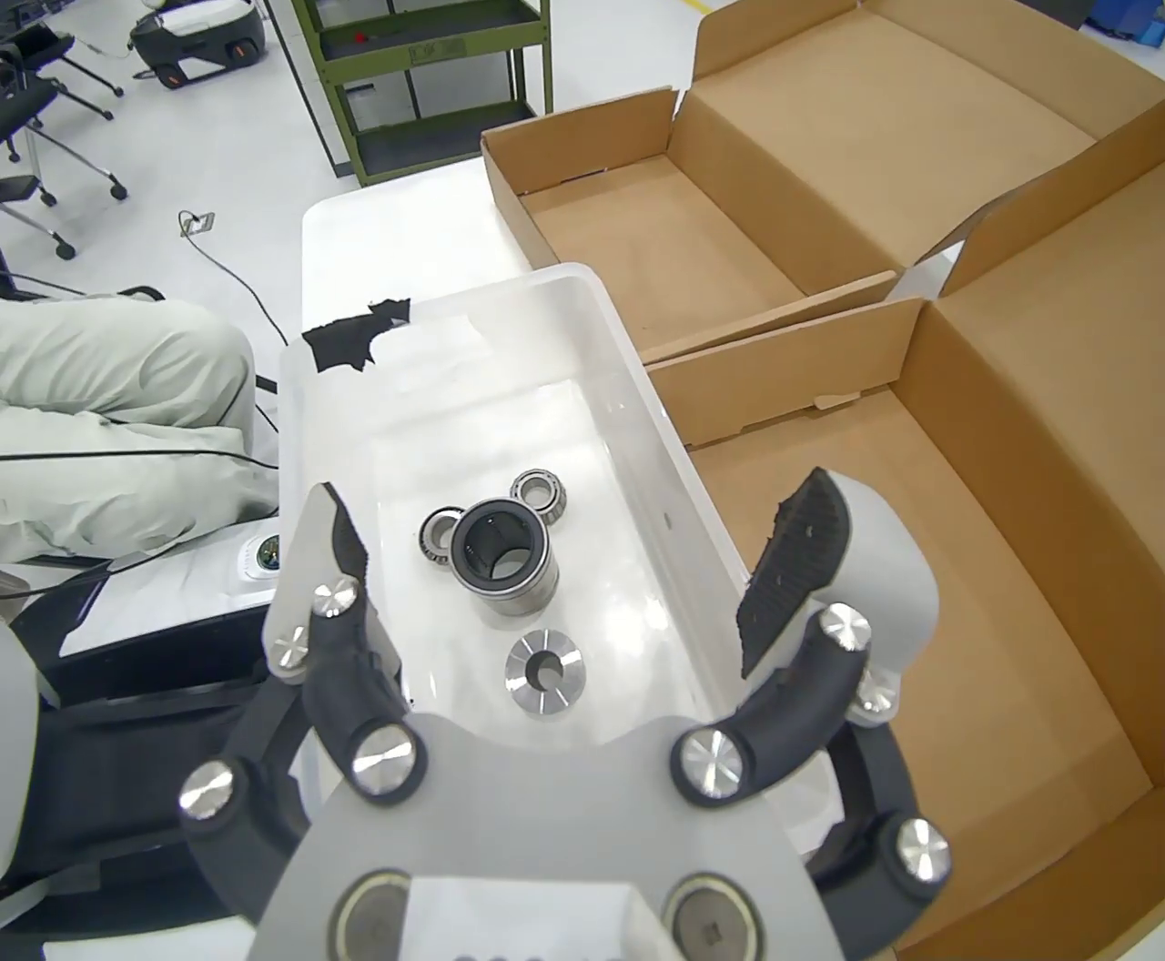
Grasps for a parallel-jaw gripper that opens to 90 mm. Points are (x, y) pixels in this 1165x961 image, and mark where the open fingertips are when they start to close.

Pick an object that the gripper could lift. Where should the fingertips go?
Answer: [[458, 604], [558, 517]]

